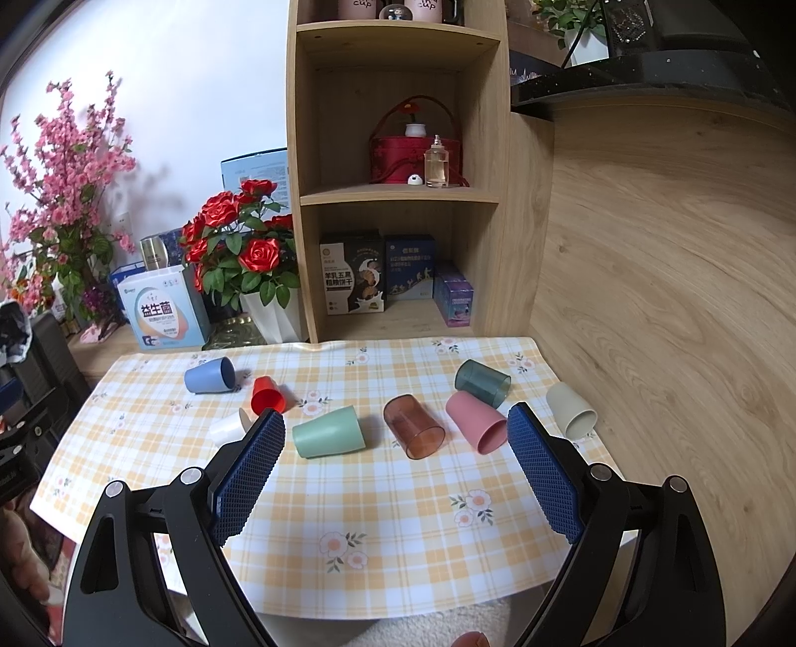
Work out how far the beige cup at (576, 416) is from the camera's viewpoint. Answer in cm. 47.3cm
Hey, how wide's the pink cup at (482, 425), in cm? 6.2cm
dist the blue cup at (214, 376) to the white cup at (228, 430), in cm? 15.1cm
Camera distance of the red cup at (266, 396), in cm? 53.7cm
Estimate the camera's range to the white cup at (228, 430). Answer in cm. 43.6cm
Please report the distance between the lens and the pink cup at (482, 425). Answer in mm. 441mm
